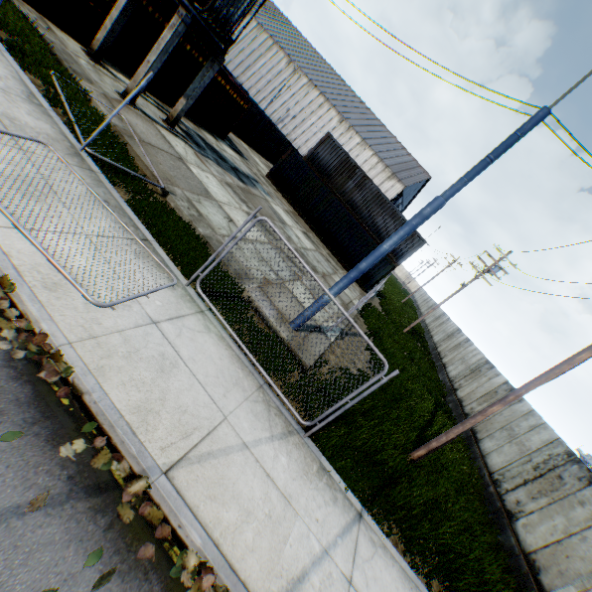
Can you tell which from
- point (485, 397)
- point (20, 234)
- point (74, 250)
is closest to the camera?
point (20, 234)

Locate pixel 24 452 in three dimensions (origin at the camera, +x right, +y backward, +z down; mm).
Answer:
(-2501, -2973, 1448)

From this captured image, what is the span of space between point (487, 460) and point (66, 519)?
15230 mm

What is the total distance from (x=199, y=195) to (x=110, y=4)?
8.28 meters

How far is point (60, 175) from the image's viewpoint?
231 inches

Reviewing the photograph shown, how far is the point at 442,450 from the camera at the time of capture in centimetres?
1125

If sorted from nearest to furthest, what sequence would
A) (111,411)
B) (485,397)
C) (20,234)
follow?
(111,411)
(20,234)
(485,397)

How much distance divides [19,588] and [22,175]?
212 inches

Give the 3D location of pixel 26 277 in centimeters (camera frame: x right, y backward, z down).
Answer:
(-328, -398, -22)

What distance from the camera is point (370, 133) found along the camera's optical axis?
52.8 meters

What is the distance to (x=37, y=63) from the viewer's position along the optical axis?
8298 mm

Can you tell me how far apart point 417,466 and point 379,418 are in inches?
68.1

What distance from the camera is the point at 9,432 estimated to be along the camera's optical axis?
2993 millimetres

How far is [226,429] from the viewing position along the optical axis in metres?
4.70

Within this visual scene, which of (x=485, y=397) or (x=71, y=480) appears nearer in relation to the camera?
(x=71, y=480)

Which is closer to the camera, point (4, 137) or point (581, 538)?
point (4, 137)

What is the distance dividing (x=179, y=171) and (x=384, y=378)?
9521 mm

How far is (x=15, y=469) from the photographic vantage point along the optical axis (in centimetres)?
285

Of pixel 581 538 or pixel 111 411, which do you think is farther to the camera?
pixel 581 538

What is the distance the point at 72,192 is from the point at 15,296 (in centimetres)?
276

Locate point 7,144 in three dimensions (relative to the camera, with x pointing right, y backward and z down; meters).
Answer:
(-4.66, -5.34, -2.45)

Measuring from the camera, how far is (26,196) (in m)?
4.90

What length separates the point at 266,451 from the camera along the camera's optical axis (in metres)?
5.00
